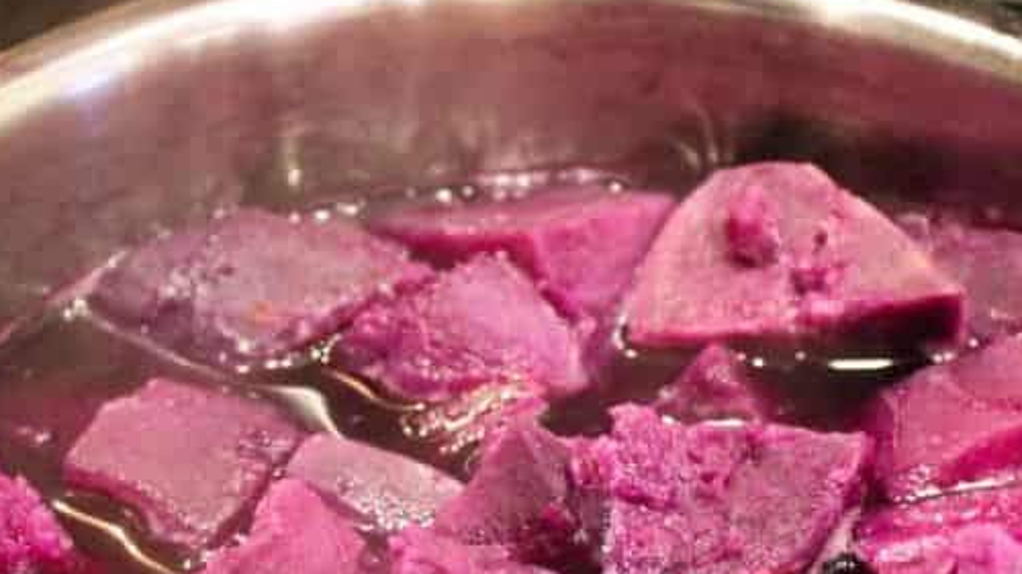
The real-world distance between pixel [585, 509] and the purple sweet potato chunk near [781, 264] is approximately 5.4 cm.
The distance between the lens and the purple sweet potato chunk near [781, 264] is 48.2 cm.
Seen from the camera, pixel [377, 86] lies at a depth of 49.4 cm.
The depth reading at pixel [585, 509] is 44.8 cm.
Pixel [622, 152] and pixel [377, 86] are 3.7 cm apart.
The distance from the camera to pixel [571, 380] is 48.3 cm.
